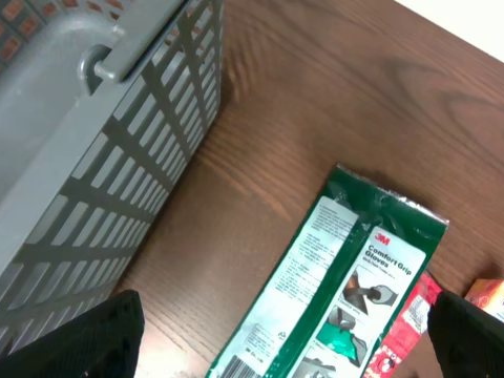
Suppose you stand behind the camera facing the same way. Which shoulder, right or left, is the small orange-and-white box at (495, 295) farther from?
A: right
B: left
B
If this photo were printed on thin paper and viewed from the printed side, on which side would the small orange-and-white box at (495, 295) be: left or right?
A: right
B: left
A
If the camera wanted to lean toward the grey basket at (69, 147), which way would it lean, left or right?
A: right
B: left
B
